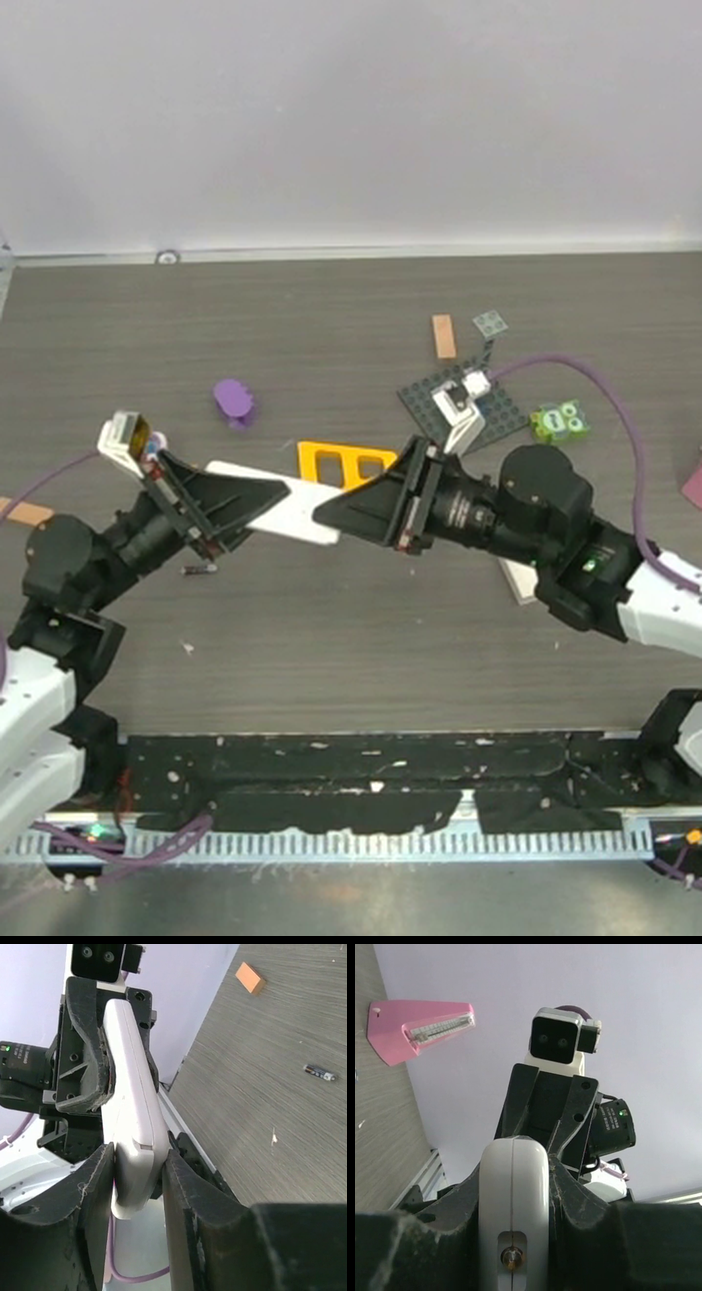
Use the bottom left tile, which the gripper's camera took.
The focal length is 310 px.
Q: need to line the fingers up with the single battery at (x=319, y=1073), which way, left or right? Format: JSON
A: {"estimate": "right"}
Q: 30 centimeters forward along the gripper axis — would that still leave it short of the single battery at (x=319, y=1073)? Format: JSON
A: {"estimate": false}
